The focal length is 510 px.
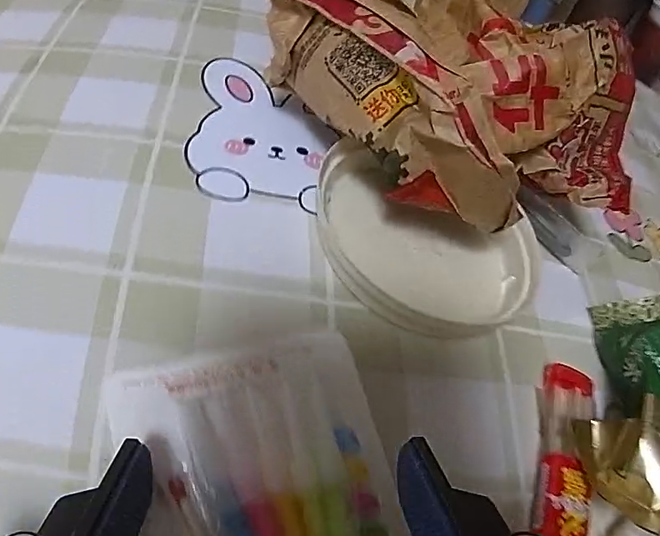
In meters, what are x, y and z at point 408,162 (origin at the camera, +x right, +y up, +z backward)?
(0.025, 0.033, -0.157)

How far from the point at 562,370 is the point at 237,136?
0.506 feet

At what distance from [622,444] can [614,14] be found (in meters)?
0.579

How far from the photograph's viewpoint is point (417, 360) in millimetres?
165

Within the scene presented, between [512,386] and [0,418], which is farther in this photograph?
[512,386]

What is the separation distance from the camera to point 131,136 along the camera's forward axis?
183 mm

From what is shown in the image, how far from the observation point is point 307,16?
0.547ft

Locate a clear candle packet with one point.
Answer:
(275,510)

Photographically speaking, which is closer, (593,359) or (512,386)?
(512,386)

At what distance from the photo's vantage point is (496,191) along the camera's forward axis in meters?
0.156

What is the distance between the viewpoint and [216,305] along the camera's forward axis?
0.153 m

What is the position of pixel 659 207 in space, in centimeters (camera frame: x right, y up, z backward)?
(23.1, 4.6, -30.3)

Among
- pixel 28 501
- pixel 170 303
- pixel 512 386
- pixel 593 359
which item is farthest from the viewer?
pixel 593 359

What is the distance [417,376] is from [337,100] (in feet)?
0.308

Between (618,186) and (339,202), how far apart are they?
0.115m

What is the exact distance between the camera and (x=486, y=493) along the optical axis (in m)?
0.145

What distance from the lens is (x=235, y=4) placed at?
268mm

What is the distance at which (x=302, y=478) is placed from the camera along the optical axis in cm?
12.8
